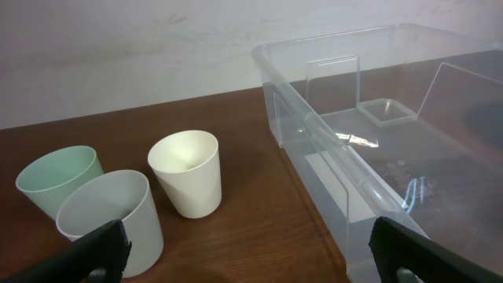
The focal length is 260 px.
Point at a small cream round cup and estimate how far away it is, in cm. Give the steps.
Position in the image: (184, 161)
Edges: (181, 132), (187, 217)
Apparent size = sqrt((187 - 181)^2 + (217 - 132)^2) = 85 px
Actual size ≈ 9.9 cm
Depth = focal length * actual size / apparent size = 260 * 9.9 / 85 = 30.3 cm
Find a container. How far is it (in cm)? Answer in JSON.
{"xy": [383, 93], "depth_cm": 48.1}
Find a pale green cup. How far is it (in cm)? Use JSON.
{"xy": [56, 174], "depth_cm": 30.2}
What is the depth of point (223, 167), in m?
0.378
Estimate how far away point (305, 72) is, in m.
0.424
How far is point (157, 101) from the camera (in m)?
0.592
